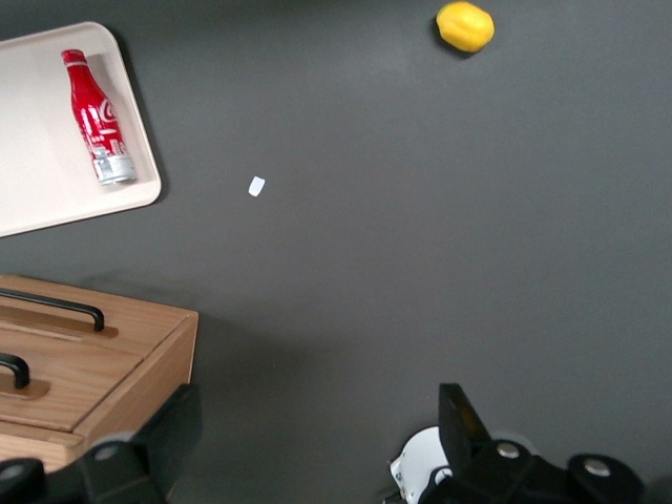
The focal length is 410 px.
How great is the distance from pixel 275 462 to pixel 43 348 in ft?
1.51

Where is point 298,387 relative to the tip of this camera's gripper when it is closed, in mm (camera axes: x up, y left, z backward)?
(-192, 66, -576)

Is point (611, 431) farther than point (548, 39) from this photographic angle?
Yes

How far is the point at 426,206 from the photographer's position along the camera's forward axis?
657 mm

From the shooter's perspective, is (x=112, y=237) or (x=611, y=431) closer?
(x=112, y=237)

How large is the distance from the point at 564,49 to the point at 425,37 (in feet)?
0.69

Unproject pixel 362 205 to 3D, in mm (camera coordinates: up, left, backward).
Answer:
(76, -36, -654)

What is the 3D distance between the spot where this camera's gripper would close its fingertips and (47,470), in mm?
372

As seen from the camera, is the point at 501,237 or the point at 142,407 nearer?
the point at 142,407

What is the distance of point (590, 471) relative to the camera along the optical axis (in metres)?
0.09

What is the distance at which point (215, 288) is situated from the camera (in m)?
0.68

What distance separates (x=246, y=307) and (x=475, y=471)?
2.089 feet

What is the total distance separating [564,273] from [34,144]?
886 millimetres

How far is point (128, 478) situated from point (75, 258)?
0.71 m

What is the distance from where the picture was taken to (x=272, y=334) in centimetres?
70.5

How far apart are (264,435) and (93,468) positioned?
730 millimetres

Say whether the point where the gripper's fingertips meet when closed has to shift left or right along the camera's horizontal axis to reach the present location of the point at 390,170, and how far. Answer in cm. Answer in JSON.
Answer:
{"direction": "right", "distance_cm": 8.8}

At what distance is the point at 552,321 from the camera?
27.93 inches

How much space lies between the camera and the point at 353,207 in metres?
0.66

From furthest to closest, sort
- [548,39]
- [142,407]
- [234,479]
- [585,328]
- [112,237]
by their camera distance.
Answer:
[234,479] → [585,328] → [112,237] → [548,39] → [142,407]

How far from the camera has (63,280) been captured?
67.7 centimetres

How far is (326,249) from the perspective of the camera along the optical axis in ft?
2.20

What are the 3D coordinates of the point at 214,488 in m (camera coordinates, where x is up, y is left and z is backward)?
(-0.460, 0.245, -0.780)

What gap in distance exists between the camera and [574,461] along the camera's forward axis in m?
0.09

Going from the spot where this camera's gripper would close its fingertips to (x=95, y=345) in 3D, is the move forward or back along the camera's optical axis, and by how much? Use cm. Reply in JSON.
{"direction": "forward", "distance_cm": 37.6}

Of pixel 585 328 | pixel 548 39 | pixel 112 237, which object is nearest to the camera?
pixel 548 39

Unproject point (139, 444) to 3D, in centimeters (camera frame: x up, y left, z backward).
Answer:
(-5.1, 5.3, -10.6)
